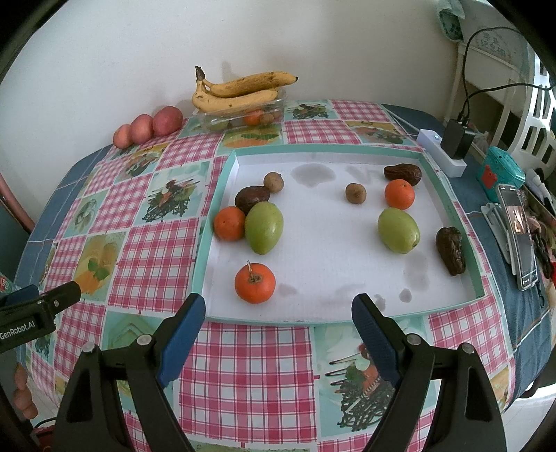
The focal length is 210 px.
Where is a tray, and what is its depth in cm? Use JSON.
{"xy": [448, 212], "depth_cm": 20.4}
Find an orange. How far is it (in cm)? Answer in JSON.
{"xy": [229, 223], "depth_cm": 21.1}
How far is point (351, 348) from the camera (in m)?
0.160
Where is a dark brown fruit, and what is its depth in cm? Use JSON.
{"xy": [252, 198], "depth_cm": 22.5}
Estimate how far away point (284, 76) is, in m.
0.328
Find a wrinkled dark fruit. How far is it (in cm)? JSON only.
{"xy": [403, 174], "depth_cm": 23.9}
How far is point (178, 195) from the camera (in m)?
0.291
